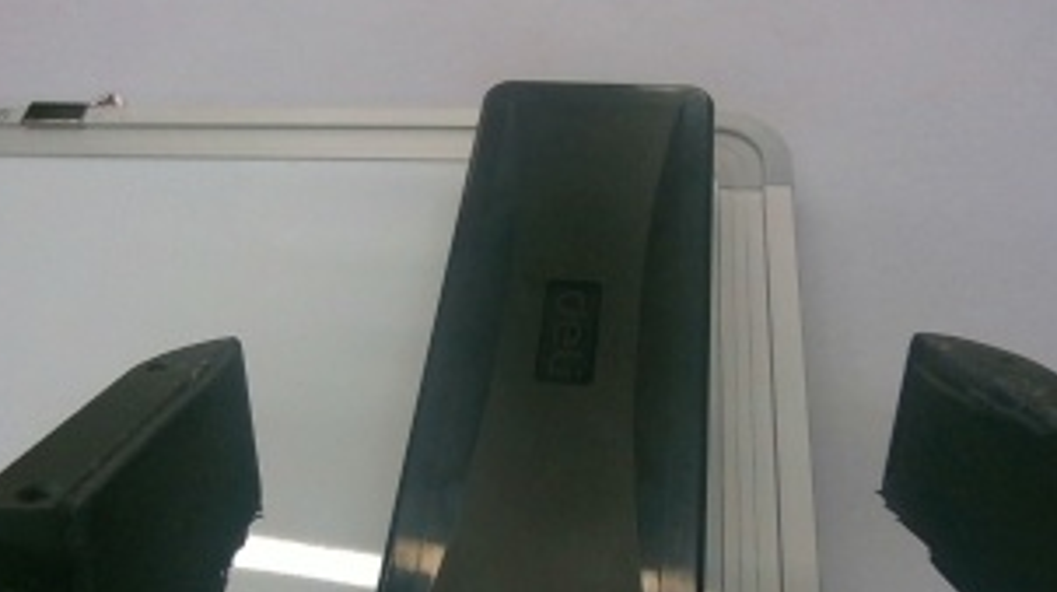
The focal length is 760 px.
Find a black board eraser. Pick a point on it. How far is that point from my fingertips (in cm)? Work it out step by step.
Where the fingertips would meet: at (576, 425), depth: about 11.2 cm
Black board eraser: at (540, 583), depth: about 11.7 cm
Ahead = object depth - fingertip depth = 11.7 - 11.2 = 0.5 cm
Right of the fingertips: about -0.5 cm
Down from the fingertips: about 2.4 cm
Distance = sqrt(ahead^2 + right^2 + down^2) = sqrt(0.5^2 + (-0.5)^2 + 2.4^2) = 2.5 cm
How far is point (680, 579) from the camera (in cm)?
11.5
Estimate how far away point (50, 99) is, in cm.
24.0
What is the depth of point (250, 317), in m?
0.184
